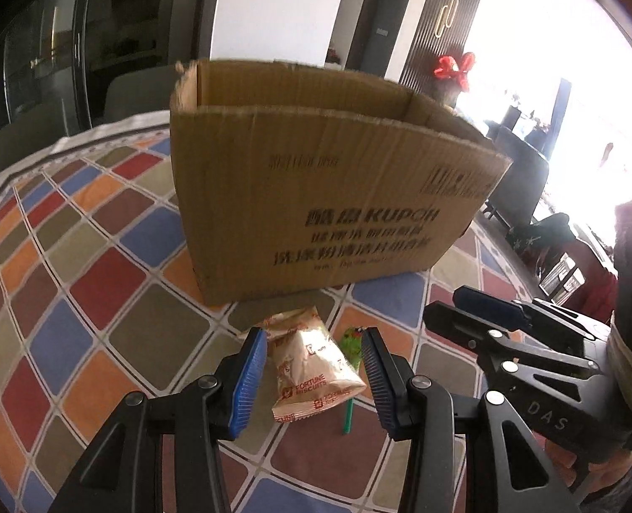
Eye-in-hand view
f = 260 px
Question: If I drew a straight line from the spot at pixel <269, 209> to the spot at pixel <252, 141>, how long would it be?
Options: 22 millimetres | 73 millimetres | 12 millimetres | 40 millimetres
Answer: 40 millimetres

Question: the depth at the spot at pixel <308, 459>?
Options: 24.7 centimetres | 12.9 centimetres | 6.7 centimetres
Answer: 12.9 centimetres

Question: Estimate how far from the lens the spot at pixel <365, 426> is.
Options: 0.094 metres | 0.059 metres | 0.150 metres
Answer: 0.150 metres

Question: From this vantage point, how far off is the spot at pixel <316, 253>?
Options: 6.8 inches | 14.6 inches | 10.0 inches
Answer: 6.8 inches

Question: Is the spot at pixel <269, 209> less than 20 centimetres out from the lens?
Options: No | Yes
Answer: Yes

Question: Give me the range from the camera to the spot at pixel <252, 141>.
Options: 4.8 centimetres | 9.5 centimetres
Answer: 9.5 centimetres

